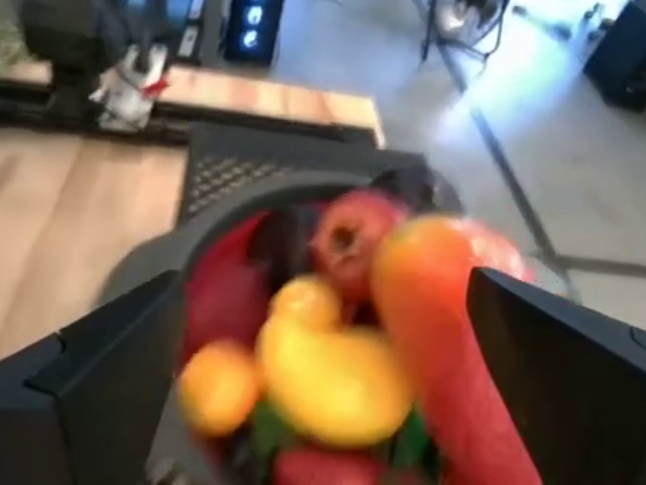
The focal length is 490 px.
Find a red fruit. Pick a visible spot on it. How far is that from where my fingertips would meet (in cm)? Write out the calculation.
Where the fingertips would meet: pixel (338, 295), depth ≈ 10.9 cm
Red fruit: pixel (362, 214), depth ≈ 19.5 cm
Forward = object depth − fingertip depth = 19.5 − 10.9 = 8.6 cm
Right of the fingertips ≈ 1.8 cm
Down from the fingertips ≈ -1.7 cm
Distance = √(forward² + right² + down²) = √(8.6² + 1.8² + (-1.7)²) = 8.9 cm
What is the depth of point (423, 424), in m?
0.177
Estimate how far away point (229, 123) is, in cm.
63.1
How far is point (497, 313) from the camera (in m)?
0.095
